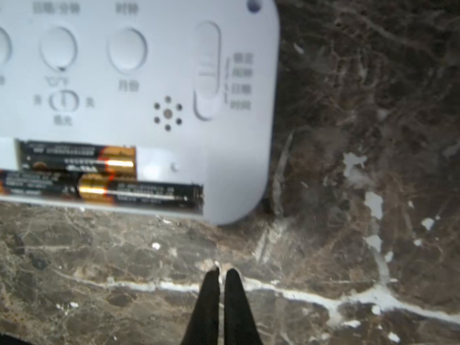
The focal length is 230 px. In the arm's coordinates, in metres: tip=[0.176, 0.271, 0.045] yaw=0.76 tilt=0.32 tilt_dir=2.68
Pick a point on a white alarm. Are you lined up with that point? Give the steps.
White alarm: at (85, 82)
Spot straight below the gripper: (228, 233)
Error right in the picture ≈ -0.042 m
Error up in the picture ≈ 0.072 m
Picture right, in the arm's axes = (cos(yaw), sin(yaw)) = (cos(0.76), sin(0.76)) = (0.725, 0.689)
Picture up, in the arm's axes = (-sin(yaw), cos(yaw)) = (-0.689, 0.725)
Move = error right × picture right + error up × picture up = -0.042 × (0.725, 0.689) + 0.072 × (-0.689, 0.725) = (-0.080, 0.023) m
Goal = tip + move = (0.176, 0.271) + (-0.080, 0.023) = (0.096, 0.294) m
Distance to move = √((-0.080)² + 0.023²) = 0.083 m
Lined up (within 0.02 m)? 0.083 ≥ 0.02, so no
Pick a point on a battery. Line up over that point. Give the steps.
Battery: at (42, 155)
Spot straight below the gripper: (228, 233)
Error right in the picture ≈ -0.063 m
Error up in the picture ≈ 0.049 m
Picture right, in the arm's axes = (cos(yaw), sin(yaw)) = (cos(0.76), sin(0.76)) = (0.725, 0.689)
Picture up, in the arm's axes = (-sin(yaw), cos(yaw)) = (-0.689, 0.725)
Move = error right × picture right + error up × picture up = -0.063 × (0.725, 0.689) + 0.049 × (-0.689, 0.725) = (-0.079, -0.008) m
Goal = tip + move = (0.176, 0.271) + (-0.079, -0.008) = (0.097, 0.263) m
Distance to move = √((-0.079)² + (-0.008)²) = 0.079 m
Lined up before moving (within 0.02 m)? 0.079 ≥ 0.02, so no
